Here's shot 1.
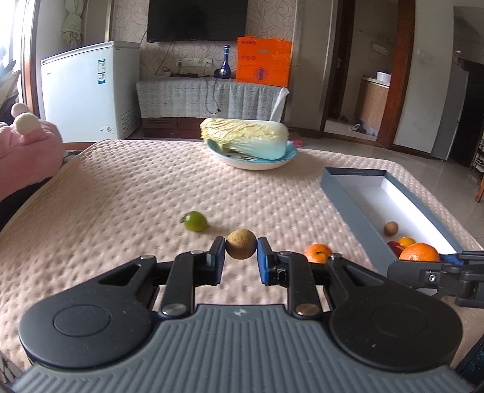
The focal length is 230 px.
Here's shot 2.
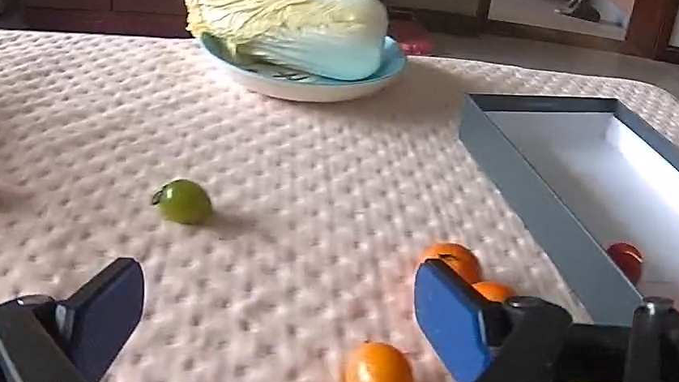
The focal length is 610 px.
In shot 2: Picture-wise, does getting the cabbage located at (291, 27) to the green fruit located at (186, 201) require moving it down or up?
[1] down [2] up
1
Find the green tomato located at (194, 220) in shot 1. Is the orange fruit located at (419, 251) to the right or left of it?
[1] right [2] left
1
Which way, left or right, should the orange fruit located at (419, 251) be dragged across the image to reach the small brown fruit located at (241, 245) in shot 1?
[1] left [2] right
1
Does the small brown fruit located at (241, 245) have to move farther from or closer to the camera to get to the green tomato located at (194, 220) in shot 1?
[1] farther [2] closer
1
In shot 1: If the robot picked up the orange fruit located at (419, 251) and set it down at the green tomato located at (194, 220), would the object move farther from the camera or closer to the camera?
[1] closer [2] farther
2
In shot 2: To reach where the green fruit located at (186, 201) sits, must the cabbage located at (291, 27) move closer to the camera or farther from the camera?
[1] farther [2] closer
2
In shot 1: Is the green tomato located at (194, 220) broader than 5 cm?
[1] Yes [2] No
2
